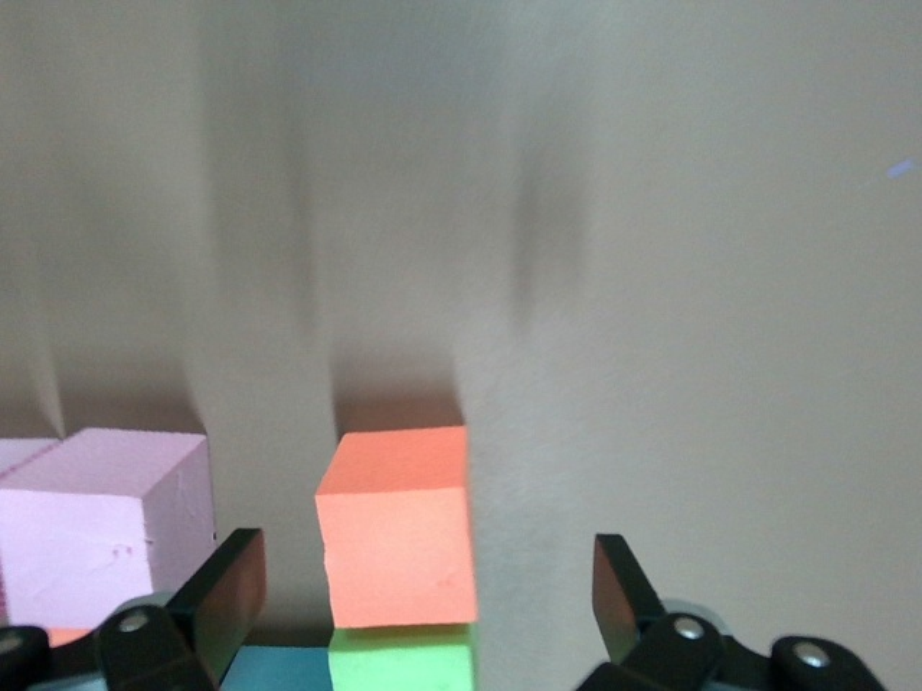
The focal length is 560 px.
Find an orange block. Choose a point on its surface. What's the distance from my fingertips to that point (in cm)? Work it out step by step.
Where the fingertips would meet: at (430, 562), depth: about 16.4 cm
Orange block: at (392, 495), depth: about 20.9 cm
Forward = object depth - fingertip depth = 20.9 - 16.4 = 4.5 cm
Right of the fingertips: about -1.7 cm
Down from the fingertips: about -0.8 cm
Total distance = sqrt(forward^2 + right^2 + down^2) = sqrt(4.5^2 + (-1.7)^2 + (-0.8)^2) = 4.9 cm
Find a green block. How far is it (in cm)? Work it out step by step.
Position in the image: (401, 658)
Edge pixels: (329, 657), (474, 657)
Size in pixels = 474 - 329 = 145 px
Real size: about 5.7 cm
Depth = focal length * real size / size in pixels = 560 * 5.7 / 145 = 22.0 cm
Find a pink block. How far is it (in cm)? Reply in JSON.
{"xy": [107, 517], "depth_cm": 22.0}
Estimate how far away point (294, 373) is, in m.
0.264
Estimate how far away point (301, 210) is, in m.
0.245
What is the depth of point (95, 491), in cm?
22.0
